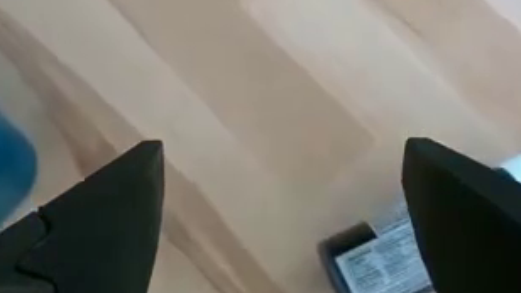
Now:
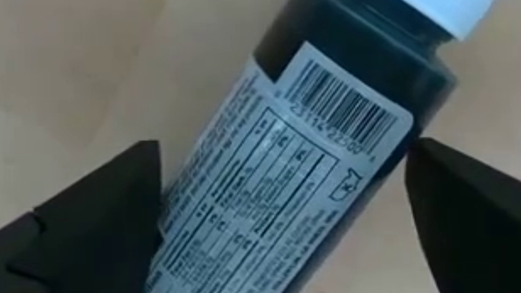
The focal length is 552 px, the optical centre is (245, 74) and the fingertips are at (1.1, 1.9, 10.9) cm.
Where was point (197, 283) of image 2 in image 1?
[389, 263]
